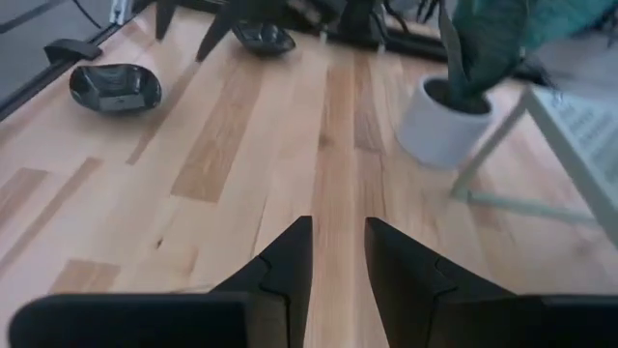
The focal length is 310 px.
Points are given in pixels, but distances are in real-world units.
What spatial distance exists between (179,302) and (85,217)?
28.4cm

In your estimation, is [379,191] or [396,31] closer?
[379,191]

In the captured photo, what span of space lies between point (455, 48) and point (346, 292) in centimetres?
25.5

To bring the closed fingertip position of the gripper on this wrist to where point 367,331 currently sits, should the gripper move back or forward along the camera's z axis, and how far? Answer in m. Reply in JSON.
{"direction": "forward", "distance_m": 0.130}

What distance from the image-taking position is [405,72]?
538mm

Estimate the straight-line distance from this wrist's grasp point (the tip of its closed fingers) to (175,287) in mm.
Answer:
181

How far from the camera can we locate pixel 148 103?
0.35m

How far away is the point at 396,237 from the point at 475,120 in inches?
11.68

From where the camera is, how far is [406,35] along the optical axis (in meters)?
0.60

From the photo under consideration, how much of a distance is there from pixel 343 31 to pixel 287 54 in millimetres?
129

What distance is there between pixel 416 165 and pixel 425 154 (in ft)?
0.06

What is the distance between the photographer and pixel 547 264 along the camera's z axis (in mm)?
313

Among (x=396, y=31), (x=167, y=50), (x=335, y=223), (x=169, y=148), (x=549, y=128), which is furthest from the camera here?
(x=396, y=31)

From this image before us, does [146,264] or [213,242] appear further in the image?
[213,242]

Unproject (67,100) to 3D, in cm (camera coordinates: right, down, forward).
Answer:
(-27.3, -8.7, 34.9)

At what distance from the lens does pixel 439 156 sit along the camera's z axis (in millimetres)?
370

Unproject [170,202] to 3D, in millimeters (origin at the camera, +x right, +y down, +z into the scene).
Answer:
(-127, 22, 284)

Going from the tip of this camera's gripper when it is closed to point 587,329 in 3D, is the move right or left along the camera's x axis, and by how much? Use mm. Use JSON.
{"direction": "right", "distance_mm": 22}

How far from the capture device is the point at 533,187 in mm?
390

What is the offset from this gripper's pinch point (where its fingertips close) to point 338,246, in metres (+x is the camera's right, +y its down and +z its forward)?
(0.015, 0.043, 0.175)

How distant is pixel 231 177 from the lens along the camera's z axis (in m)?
0.32

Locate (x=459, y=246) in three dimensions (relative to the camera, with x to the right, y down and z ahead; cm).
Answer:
(14.8, 6.7, 30.9)

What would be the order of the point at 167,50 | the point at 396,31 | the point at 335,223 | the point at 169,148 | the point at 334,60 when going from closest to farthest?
1. the point at 335,223
2. the point at 169,148
3. the point at 167,50
4. the point at 334,60
5. the point at 396,31

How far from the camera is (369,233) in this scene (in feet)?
0.32

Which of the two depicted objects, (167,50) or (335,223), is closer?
(335,223)

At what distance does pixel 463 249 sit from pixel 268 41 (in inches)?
15.57

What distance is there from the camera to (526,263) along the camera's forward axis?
309 mm
